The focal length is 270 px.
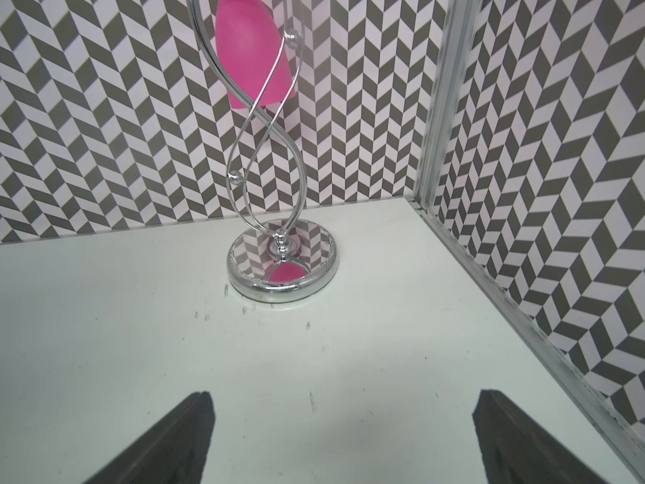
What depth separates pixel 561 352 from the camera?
30.2 cm

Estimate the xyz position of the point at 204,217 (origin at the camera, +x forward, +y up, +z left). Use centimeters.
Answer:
(47.3, 3.8, 20.2)

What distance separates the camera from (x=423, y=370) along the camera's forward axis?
0.26 m

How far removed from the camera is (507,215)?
360 mm

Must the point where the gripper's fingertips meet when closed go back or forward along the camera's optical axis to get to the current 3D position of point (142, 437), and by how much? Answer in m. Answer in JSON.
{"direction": "back", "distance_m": 0.024}

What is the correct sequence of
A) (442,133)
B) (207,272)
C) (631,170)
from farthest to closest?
(442,133) > (207,272) > (631,170)

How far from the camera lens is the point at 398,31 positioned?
387 mm

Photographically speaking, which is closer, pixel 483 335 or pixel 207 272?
pixel 483 335

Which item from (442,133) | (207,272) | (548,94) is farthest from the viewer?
(442,133)

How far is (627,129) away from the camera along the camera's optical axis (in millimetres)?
230

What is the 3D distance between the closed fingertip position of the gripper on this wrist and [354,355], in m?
0.19

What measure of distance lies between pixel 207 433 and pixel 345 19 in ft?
1.45

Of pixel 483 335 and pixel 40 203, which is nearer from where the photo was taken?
pixel 483 335

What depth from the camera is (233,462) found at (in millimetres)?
203

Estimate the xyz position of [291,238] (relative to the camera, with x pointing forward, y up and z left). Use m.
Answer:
(0.391, 0.003, 0.043)

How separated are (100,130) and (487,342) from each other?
1.786ft

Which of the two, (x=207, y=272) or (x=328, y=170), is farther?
(x=328, y=170)

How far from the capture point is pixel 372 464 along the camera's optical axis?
0.20 metres

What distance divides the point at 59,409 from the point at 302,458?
0.22m

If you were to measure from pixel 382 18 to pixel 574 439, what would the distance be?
0.48 meters

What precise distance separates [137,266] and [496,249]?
51.3 centimetres

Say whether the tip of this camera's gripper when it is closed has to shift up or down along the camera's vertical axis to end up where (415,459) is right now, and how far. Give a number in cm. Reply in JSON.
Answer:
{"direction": "down", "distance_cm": 10.3}

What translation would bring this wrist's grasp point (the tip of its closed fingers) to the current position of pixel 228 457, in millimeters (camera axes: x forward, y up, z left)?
(111, -102, 74)

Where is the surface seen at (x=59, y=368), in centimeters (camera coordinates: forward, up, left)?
(26.8, -11.7, 26.0)

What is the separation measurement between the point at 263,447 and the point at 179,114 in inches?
15.48

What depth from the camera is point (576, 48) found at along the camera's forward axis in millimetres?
260

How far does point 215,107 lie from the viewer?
15.36 inches
